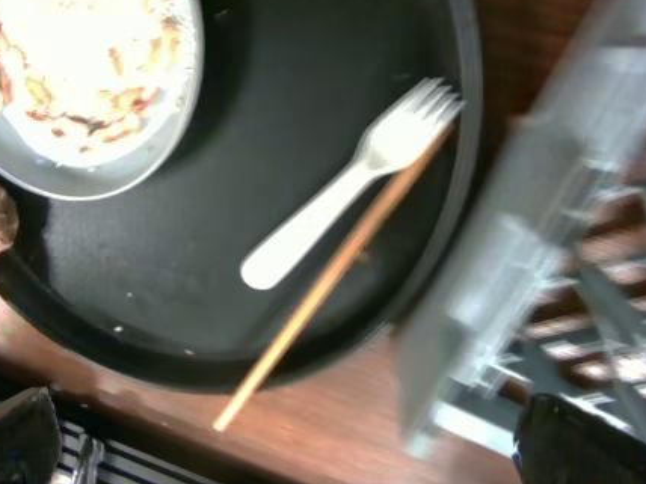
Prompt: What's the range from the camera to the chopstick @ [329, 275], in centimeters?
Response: 28.5 cm

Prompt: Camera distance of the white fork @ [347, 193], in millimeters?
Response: 273 mm

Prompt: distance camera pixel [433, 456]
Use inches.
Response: 13.2 in

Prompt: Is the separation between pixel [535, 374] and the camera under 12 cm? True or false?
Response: False

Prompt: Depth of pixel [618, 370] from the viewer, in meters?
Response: 0.282 m

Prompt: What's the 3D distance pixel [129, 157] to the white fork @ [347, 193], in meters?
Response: 0.138 m

